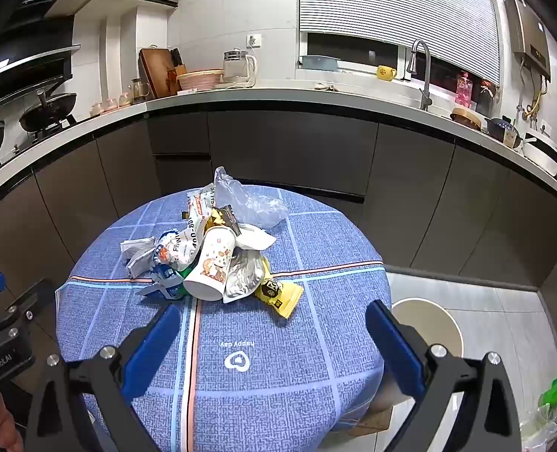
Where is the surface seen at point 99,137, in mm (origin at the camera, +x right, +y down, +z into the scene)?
(-715, -368, 666)

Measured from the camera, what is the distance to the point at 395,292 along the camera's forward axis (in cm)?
98.5

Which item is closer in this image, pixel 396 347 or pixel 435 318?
pixel 396 347

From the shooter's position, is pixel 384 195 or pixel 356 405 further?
pixel 384 195

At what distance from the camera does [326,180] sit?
0.903m

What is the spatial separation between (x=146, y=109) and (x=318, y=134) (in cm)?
81.3

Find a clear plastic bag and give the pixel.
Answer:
(246,202)

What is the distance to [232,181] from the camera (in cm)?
41.0

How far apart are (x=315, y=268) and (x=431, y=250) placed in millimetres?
921

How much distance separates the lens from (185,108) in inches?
33.53

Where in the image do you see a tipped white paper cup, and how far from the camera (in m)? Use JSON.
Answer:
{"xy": [214, 265], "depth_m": 0.264}

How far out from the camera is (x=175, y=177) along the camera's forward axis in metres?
1.069

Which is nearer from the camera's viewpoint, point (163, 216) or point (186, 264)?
point (186, 264)

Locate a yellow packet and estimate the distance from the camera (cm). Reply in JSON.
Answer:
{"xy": [278, 291], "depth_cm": 25.9}

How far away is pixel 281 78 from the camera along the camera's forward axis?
117.9cm

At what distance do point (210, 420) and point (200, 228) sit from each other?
0.774 feet

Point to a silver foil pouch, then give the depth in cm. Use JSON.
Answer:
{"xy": [242, 277], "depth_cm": 28.6}

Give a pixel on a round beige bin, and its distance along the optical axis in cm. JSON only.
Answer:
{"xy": [430, 329], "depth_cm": 38.7}

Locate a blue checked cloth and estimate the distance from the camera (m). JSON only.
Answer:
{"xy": [273, 381], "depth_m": 0.198}

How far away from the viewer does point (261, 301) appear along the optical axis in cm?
28.8

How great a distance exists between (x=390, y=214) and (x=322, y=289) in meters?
0.746

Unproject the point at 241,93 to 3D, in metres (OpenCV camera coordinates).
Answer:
(-0.136, -0.509, 0.765)

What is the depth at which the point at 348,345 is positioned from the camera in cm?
23.1
